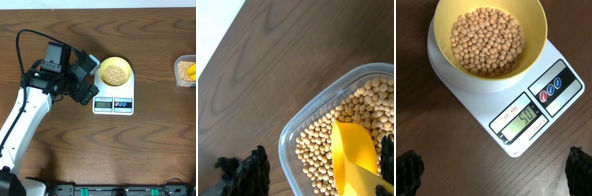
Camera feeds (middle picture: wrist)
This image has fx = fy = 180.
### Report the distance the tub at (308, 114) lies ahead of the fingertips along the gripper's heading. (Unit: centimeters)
about 8.3 centimeters

